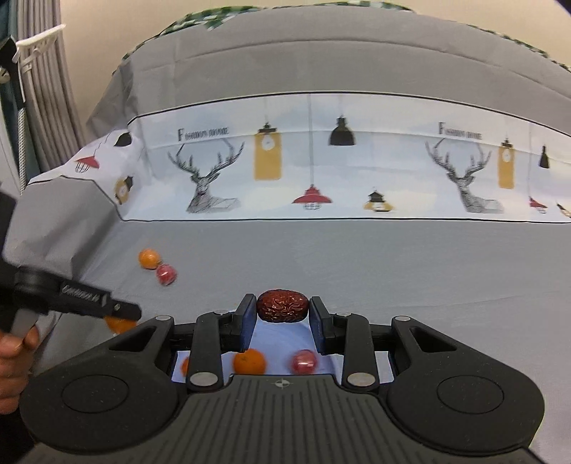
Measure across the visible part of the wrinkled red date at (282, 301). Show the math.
True span ≈ 1.8 cm
Endpoints: (282, 289), (282, 322)
Span in pixels = 322 - 289 = 33 px
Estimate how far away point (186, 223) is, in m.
0.534
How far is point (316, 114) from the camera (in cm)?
54.0
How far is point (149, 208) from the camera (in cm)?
58.6
